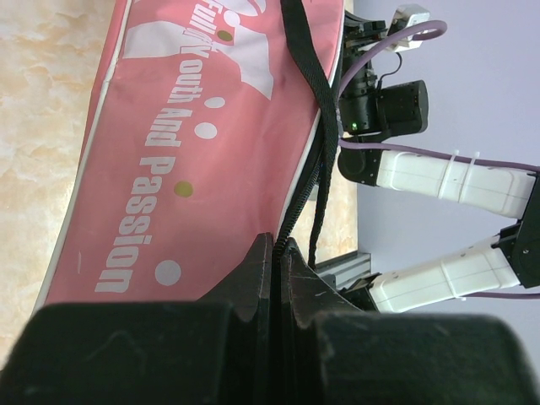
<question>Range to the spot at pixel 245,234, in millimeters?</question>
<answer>Roughly 169 millimeters.</answer>
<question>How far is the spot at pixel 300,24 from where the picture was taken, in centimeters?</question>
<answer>Depth: 21.4 centimeters.</answer>
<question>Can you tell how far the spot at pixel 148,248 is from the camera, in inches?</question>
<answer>Looks like 6.3 inches.</answer>
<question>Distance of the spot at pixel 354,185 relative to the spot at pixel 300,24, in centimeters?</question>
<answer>About 62.7 centimeters apart.</answer>
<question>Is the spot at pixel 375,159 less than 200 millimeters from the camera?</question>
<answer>No</answer>
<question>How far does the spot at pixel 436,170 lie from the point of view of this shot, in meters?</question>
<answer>I'd say 0.436 meters.</answer>
